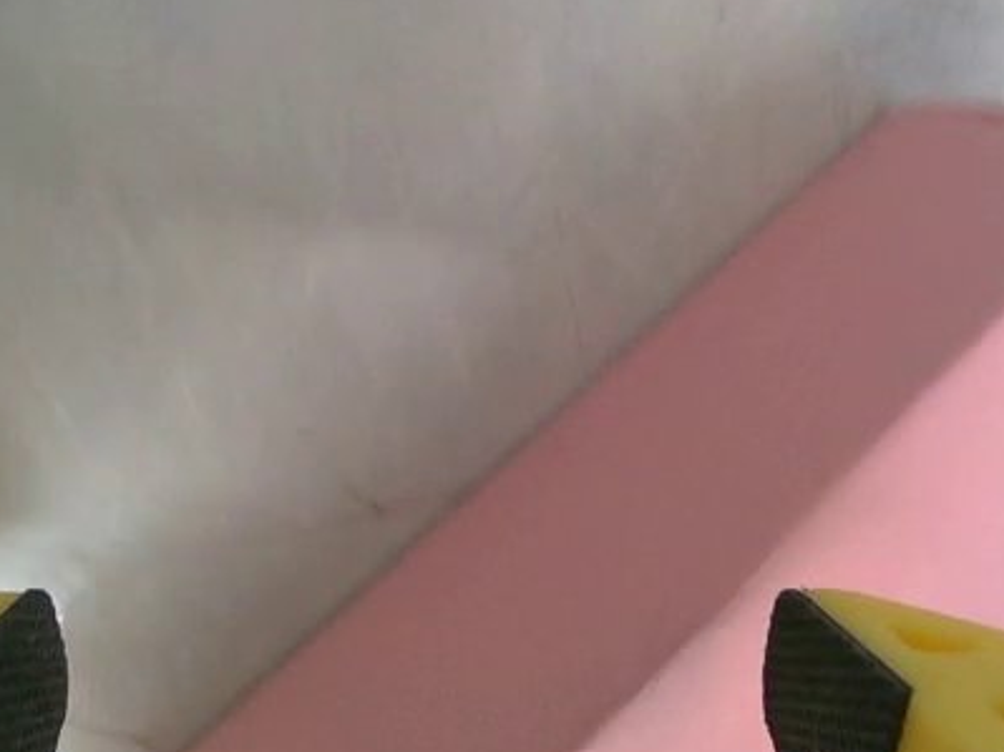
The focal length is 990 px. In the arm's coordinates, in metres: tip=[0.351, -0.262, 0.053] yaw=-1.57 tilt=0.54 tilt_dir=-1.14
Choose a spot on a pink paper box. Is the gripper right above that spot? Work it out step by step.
Pink paper box: pixel (934, 398)
Spot straight below the gripper: (281, 505)
Gap right in the image ≈ 0.060 m
Gap up in the image ≈ 0.017 m
Image right, in the arm's axes = (cos(yaw), sin(yaw)) = (cos(-1.57), sin(-1.57)) = (0.001, -1.000)
Image up, in the arm's axes = (-sin(yaw), cos(yaw)) = (1.000, 0.001)
Move = gap right * image right + gap up * image up = 0.060 * (0.001, -1.000) + 0.017 * (1.000, 0.001) = (0.017, -0.060) m
Target = tip + move = (0.351, -0.262) + (0.017, -0.060) = (0.368, -0.322) m
Distance to move = sqrt(0.017^2 + (-0.060)^2) = 0.062 m
Lined up (within 0.02 m)? 0.062 >= 0.02, so no
